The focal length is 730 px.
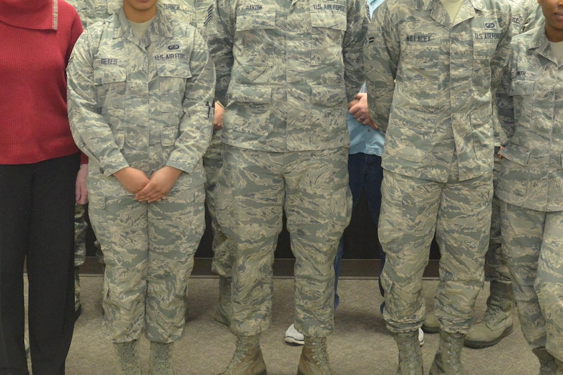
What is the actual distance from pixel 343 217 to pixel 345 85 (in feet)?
1.65

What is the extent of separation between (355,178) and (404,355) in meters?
1.02

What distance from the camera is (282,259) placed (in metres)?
4.46

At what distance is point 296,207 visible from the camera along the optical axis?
2.74 m

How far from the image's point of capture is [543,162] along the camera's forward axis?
2.61m

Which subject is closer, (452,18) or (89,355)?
(452,18)

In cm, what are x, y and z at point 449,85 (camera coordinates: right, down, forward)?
(61, -37, 260)

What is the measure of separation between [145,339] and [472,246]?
5.29 feet

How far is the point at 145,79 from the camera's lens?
8.30 feet

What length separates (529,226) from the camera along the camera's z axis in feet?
8.87

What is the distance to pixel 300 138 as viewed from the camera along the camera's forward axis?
8.69ft

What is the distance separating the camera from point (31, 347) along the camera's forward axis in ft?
9.43

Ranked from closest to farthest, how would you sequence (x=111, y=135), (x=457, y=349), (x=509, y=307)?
(x=111, y=135) < (x=457, y=349) < (x=509, y=307)

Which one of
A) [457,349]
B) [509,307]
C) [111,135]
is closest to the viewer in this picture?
[111,135]

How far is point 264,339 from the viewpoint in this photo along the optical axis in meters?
3.52

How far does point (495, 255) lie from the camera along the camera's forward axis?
3614 mm

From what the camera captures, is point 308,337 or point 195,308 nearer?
point 308,337

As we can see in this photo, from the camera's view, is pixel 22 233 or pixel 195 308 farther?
pixel 195 308

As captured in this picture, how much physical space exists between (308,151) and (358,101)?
0.80m

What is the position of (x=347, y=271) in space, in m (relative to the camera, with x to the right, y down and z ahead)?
(0.40, 0.49, 4.46)

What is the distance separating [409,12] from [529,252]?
994 millimetres

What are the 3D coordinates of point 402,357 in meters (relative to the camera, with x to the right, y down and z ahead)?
(0.48, 0.66, 2.96)

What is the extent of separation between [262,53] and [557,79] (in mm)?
1070
